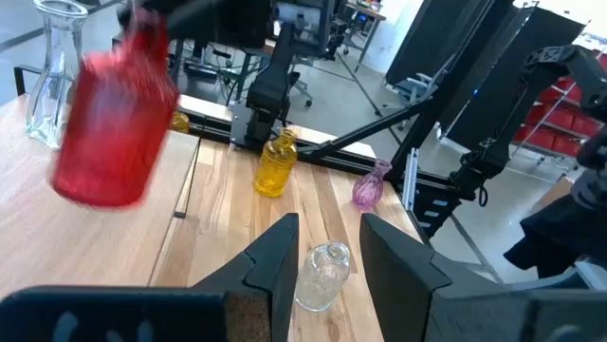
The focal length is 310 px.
(1) hey, quick one: if someone slid the pink vase located at column 367, row 190 over to the red vase located at column 127, row 94, would it be getting closer to the camera or farther from it?
Solution: closer
(2) Is the yellow vase located at column 279, row 155 less than 0.03 meters wide? (yes/no)
Solution: no
(3) With the yellow vase located at column 279, row 155 as the reference, is the red vase located at column 127, row 94 down or up on screen?
Solution: up
